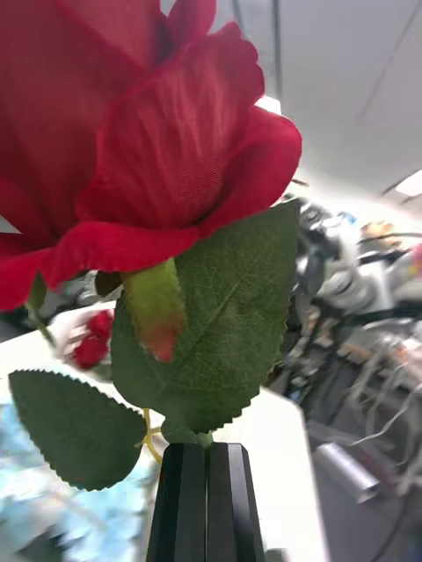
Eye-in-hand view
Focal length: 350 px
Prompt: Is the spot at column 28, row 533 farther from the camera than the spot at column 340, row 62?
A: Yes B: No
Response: B

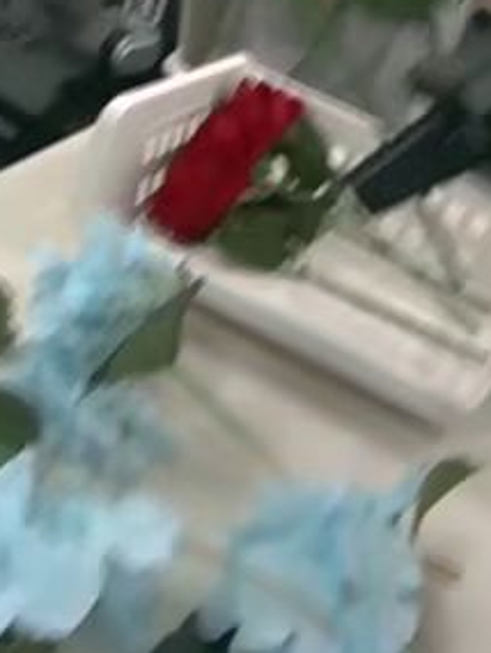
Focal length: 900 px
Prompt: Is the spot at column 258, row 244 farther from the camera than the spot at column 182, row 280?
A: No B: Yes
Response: B

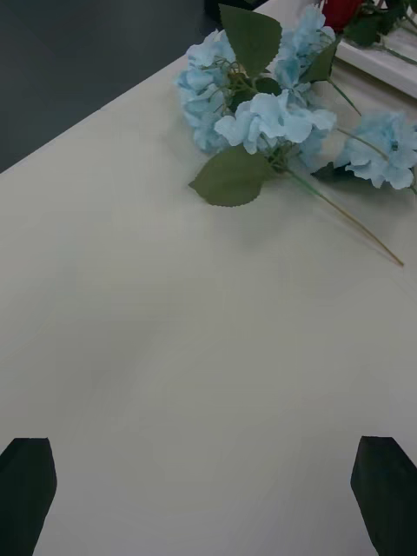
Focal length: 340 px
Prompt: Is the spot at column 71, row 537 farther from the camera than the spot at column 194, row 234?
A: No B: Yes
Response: A

